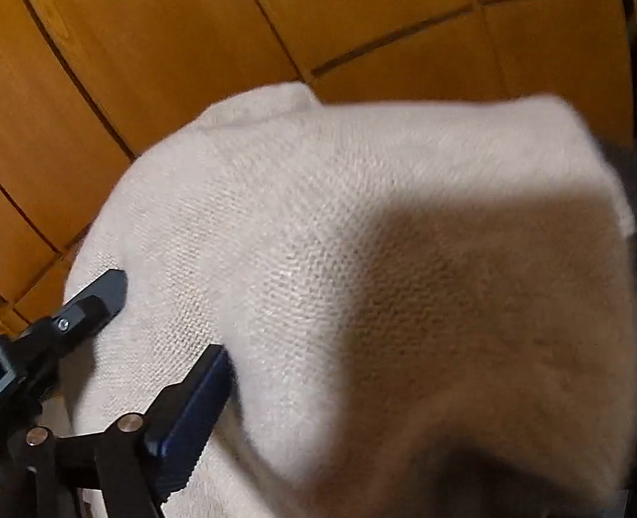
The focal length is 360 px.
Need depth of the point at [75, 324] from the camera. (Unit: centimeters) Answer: 13.4 centimeters.
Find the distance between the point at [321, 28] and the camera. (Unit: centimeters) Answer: 55.1 centimeters.
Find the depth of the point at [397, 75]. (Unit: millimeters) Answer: 618 millimeters.
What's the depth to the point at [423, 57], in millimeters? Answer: 598 millimeters.
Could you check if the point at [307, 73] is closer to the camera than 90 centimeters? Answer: Yes.
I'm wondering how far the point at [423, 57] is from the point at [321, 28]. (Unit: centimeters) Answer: 20.6 centimeters.
